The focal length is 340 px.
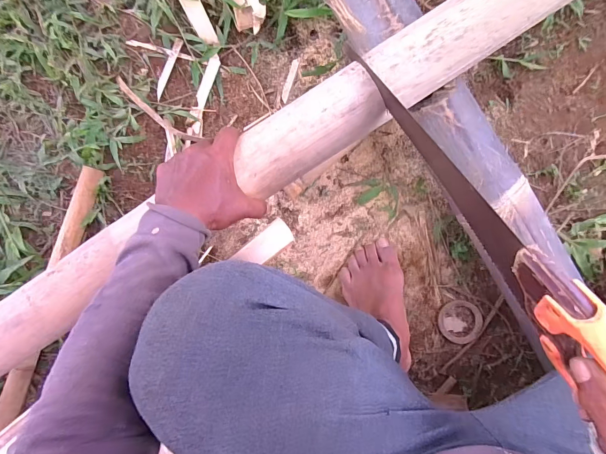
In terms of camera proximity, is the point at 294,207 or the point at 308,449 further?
the point at 294,207

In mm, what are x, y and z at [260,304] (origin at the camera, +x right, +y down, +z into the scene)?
(-30, 55, 243)

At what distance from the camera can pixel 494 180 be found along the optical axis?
444mm

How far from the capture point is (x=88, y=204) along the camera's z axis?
0.593 meters

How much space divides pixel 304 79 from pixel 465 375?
22.62 inches

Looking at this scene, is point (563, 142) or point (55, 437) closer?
point (55, 437)

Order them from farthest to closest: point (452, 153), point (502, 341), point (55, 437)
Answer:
point (502, 341) > point (452, 153) > point (55, 437)

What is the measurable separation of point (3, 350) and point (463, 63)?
675mm

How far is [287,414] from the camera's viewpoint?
9.00 inches

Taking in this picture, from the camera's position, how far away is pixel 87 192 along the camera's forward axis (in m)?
0.593

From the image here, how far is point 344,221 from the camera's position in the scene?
585 millimetres

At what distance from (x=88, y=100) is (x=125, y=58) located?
10.1cm

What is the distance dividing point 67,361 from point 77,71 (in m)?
0.565

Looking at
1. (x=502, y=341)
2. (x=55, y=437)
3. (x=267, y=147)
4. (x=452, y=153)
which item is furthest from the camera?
(x=502, y=341)

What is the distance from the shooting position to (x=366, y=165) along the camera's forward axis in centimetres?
59.4

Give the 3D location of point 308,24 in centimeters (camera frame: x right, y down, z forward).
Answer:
(1.1, -36.6, 61.3)

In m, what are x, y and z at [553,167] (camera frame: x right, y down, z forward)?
(0.413, -0.098, 0.561)

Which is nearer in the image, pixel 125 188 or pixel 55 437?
pixel 55 437

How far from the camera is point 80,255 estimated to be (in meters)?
0.420

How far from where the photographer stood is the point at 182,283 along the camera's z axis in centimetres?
25.3

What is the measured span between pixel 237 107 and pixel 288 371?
0.509 m

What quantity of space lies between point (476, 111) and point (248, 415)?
43.8 cm

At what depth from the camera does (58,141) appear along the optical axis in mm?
606
